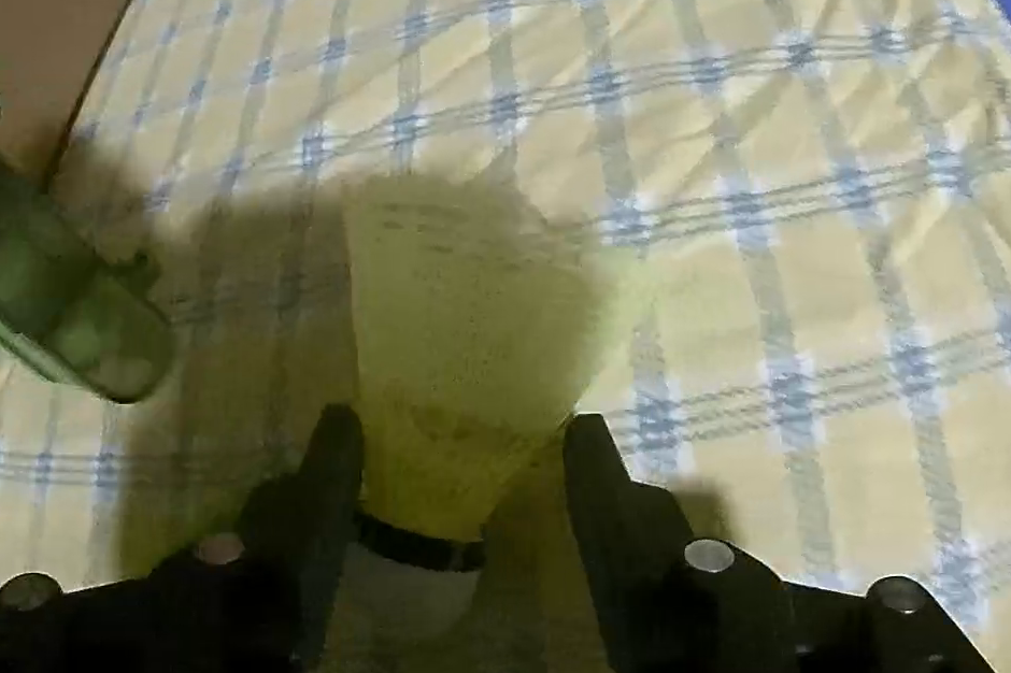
Prompt: I'm about to grab the yellow shuttlecock. How wide is it? Measure in mm. Return JSON.
Response: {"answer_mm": 43}

Prompt: I'd like the distance from the camera to the yellow shuttlecock. Measure in mm. Return JSON.
Response: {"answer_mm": 103}

